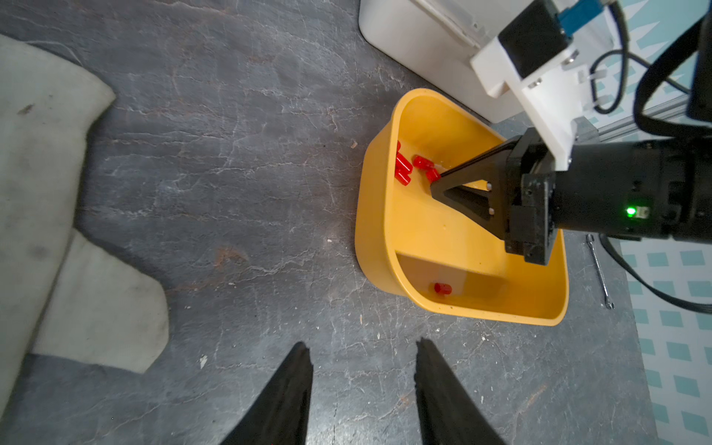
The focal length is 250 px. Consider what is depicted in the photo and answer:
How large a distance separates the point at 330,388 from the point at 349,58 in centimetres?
27.7

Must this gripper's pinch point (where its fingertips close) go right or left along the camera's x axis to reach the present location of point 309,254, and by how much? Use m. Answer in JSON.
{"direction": "left", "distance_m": 0.038}

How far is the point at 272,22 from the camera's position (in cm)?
21.5

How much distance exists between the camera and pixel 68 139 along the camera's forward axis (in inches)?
5.00

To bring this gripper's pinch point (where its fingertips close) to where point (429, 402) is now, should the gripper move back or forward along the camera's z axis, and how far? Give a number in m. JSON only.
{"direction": "back", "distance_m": 0.018}

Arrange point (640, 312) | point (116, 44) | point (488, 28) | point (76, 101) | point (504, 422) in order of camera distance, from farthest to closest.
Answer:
point (640, 312) > point (504, 422) > point (488, 28) > point (116, 44) > point (76, 101)

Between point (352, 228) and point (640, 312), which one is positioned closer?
point (352, 228)

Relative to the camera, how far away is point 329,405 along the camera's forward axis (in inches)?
7.02

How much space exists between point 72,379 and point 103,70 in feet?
0.523

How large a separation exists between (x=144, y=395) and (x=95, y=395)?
0.019m

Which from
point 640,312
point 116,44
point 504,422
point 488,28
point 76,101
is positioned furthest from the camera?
point 640,312

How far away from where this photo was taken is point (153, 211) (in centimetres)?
14.9

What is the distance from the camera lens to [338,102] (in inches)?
9.24

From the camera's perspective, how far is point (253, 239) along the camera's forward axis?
6.86 inches

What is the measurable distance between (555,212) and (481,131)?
0.099m

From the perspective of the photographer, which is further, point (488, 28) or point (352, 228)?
point (488, 28)

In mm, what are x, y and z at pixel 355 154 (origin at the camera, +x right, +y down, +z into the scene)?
(-3, -54, 234)

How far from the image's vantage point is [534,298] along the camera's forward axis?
275 mm

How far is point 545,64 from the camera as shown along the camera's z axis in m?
0.145

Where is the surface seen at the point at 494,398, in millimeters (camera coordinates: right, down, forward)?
(145, 183, 266)

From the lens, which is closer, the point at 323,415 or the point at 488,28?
the point at 323,415

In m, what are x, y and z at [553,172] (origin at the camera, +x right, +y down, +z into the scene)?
(0.126, -0.027, 0.161)

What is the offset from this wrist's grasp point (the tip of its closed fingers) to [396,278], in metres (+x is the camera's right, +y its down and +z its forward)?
(0.023, -0.015, 0.057)

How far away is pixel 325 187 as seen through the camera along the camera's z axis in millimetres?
211

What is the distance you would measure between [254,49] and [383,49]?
138 mm

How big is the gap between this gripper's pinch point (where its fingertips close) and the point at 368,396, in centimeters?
12.9

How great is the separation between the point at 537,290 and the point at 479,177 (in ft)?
0.551
